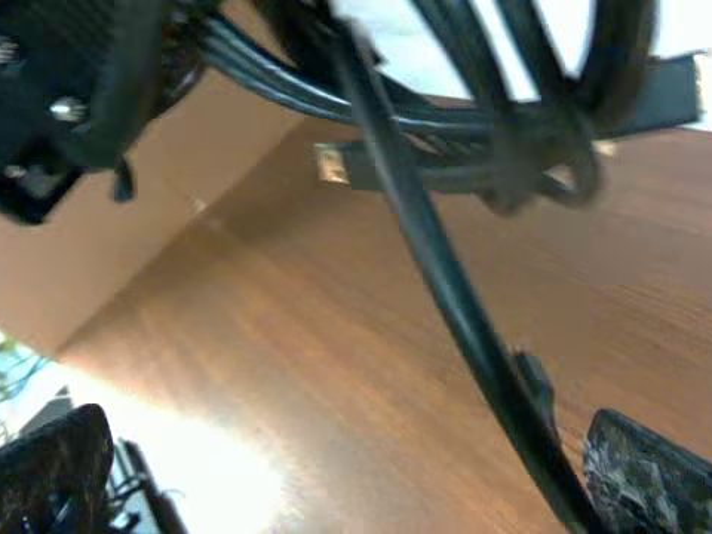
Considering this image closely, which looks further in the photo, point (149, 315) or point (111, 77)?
point (149, 315)

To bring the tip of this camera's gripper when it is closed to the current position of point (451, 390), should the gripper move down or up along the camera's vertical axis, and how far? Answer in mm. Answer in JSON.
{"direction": "down", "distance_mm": 93}

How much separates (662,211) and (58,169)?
566 mm

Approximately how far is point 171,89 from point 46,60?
0.036 m

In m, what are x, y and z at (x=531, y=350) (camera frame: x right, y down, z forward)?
(0.177, 0.084, 0.487)

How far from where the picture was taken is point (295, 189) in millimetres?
888

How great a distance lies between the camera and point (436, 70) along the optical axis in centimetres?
82.1

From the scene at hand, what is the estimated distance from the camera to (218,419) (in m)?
0.614

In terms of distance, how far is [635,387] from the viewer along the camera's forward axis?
1.387 ft

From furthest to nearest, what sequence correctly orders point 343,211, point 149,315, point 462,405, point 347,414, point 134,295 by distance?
point 134,295 > point 149,315 > point 343,211 > point 347,414 > point 462,405

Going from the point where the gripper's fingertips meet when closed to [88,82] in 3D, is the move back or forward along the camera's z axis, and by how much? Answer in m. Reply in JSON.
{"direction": "forward", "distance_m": 0.042}

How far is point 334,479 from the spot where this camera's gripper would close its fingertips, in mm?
437

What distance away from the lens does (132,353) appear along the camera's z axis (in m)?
0.788

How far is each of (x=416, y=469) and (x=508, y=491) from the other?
0.087 m

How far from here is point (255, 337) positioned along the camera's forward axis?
2.228 feet

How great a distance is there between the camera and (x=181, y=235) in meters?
0.972

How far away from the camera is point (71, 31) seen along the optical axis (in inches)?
5.17

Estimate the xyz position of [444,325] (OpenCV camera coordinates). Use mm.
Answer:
(101, 67, 553)

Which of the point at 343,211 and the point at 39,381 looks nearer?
the point at 343,211

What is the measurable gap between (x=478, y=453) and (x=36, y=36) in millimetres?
444

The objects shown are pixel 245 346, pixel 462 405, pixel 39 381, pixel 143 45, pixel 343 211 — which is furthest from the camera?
pixel 39 381

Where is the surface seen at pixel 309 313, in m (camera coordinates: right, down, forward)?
(-0.064, 0.064, 0.662)

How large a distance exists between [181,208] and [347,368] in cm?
55.9

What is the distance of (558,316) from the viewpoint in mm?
498

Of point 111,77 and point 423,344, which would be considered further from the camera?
point 423,344

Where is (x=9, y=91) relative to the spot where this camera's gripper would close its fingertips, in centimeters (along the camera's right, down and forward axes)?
(-9.5, -8.4, 3.7)

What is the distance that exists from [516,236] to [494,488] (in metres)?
0.295
